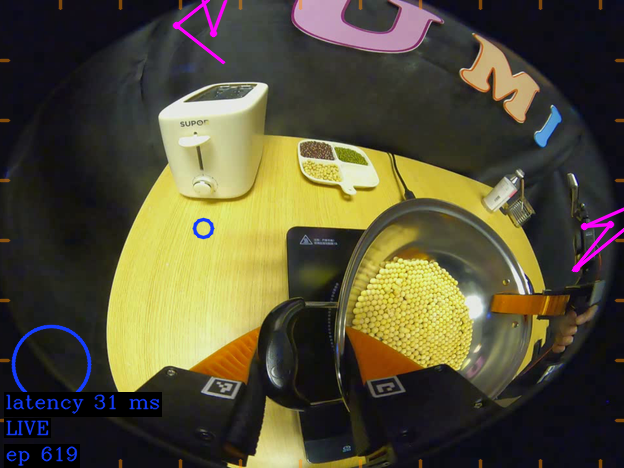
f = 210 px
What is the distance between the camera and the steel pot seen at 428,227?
18.5 centimeters.
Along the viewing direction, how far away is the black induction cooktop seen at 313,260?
20.4 centimeters.
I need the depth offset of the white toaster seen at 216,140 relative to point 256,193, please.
-11.7 centimeters.
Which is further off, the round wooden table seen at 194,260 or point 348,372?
The round wooden table seen at 194,260.
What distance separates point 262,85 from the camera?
24.9 centimeters.
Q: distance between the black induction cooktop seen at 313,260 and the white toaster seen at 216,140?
17.9 centimeters.
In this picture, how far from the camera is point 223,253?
23.5 centimeters.
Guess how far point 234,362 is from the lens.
8.0 centimeters.
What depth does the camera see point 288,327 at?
10.7 centimeters.
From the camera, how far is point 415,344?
15.2 centimeters.
